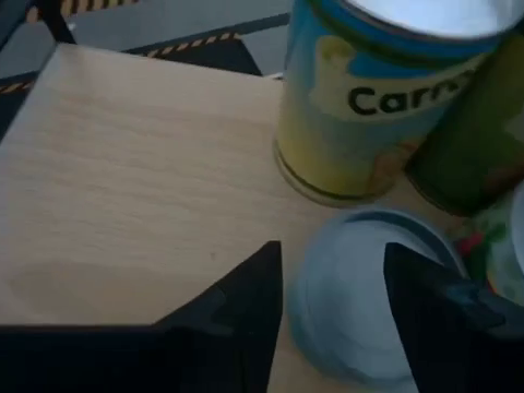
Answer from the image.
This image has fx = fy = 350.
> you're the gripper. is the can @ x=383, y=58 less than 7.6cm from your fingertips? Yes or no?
Yes
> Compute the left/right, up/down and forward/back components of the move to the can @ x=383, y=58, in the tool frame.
1.1cm right, 5.9cm up and 0.7cm forward
